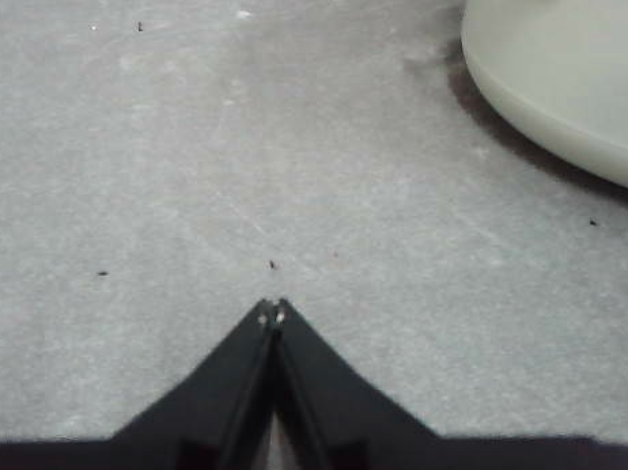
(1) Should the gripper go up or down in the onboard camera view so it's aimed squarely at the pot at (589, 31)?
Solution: Up.
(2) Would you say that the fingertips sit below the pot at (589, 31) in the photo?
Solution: Yes.
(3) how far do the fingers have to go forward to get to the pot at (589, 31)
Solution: 0.145 m.
